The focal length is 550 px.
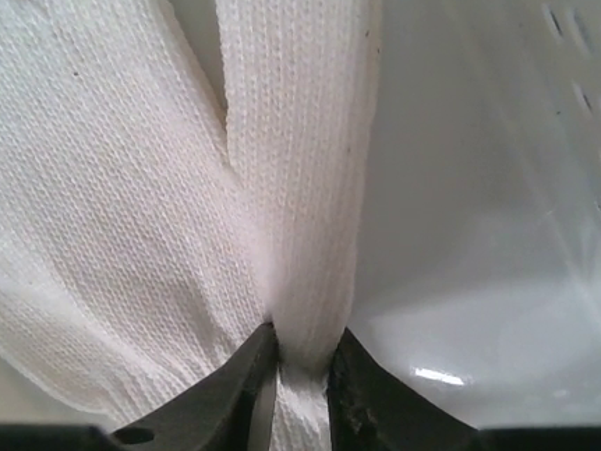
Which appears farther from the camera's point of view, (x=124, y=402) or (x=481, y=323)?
(x=124, y=402)

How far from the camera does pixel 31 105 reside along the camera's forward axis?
136 mm

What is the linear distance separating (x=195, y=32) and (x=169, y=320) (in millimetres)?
77

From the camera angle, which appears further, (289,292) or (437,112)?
(289,292)

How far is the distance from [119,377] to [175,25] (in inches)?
4.18

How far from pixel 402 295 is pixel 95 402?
0.107m

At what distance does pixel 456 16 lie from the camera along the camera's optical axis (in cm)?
11.6

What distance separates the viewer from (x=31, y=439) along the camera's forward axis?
3.2 centimetres

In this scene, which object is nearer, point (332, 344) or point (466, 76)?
point (466, 76)

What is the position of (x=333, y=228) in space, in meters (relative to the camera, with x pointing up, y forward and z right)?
(-0.001, 0.137, 0.008)

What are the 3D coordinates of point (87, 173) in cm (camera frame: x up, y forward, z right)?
(1.3, 14.2, -5.5)

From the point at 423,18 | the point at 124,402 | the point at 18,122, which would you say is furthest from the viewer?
the point at 124,402

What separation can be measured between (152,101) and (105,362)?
0.083 m

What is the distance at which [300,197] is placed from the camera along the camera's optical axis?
135mm

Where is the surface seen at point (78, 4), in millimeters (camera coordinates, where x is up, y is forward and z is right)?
(48, 124, -49)

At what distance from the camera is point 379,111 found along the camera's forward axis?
0.127 metres

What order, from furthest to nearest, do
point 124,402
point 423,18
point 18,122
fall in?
point 124,402 → point 18,122 → point 423,18

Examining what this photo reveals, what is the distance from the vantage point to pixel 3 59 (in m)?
0.132

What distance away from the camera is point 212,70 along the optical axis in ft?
0.434

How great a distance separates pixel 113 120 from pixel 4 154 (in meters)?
0.031

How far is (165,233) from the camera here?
5.83 inches

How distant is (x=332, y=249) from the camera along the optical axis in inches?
5.49

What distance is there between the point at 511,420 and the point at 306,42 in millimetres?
120
